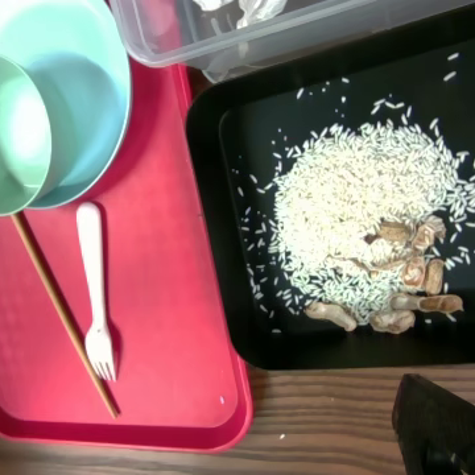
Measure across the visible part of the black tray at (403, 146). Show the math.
Actual size: about 18.9 cm
Endpoints: (399, 27), (411, 364)
Apparent size = sqrt((411 - 399)^2 + (364 - 27)^2) = 337 px
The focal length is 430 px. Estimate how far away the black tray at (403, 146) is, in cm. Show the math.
Depth = focal length * actual size / apparent size = 430 * 18.9 / 337 = 24.1 cm
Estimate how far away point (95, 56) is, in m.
0.317
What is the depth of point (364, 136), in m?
0.267
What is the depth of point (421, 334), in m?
0.270
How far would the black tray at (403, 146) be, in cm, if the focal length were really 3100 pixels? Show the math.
Depth = focal length * actual size / apparent size = 3100 * 18.9 / 337 = 173.9 cm
